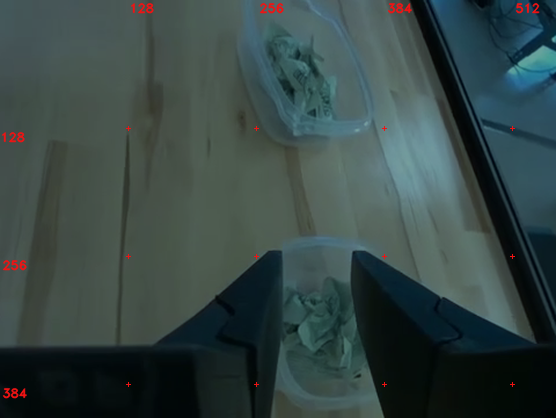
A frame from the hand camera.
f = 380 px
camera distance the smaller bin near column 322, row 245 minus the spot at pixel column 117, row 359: 19 centimeters.
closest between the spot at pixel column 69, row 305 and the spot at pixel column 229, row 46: The spot at pixel column 69, row 305.
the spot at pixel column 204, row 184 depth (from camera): 26 centimeters.
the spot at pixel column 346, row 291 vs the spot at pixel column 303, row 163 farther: The spot at pixel column 303, row 163.
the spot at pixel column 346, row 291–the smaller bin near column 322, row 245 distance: 3 centimeters.
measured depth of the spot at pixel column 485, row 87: 246 centimeters.
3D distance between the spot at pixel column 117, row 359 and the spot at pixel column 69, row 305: 19 centimeters.
